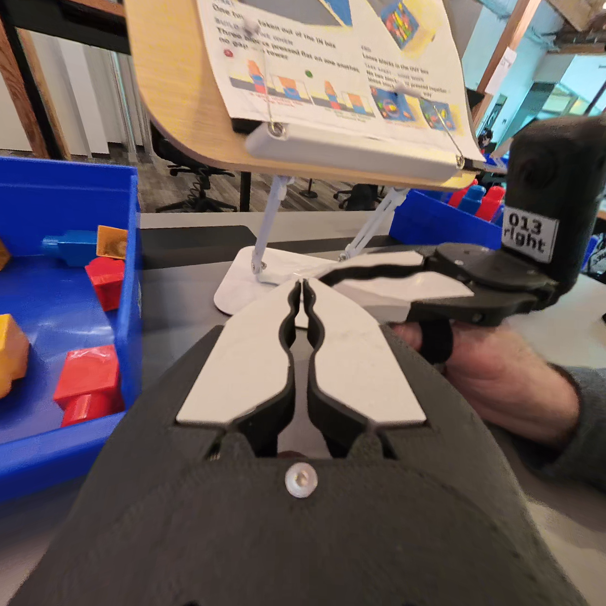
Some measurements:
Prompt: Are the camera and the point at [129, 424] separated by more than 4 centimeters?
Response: yes

